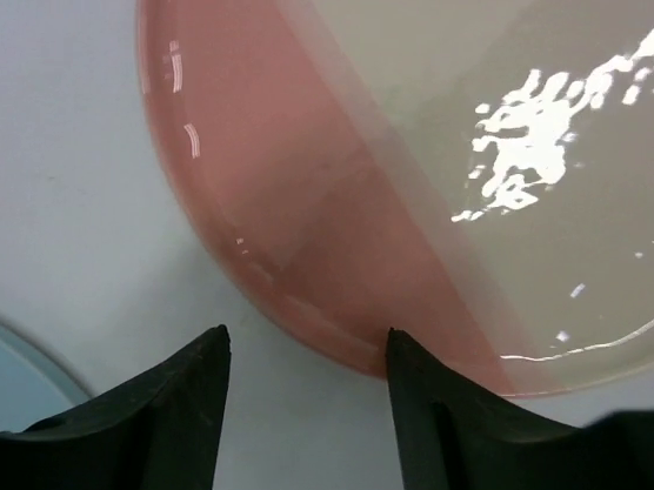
Say whether the top plate seen at (466, 175) is less than 0.033 metres from the pincer tips.
Answer: No
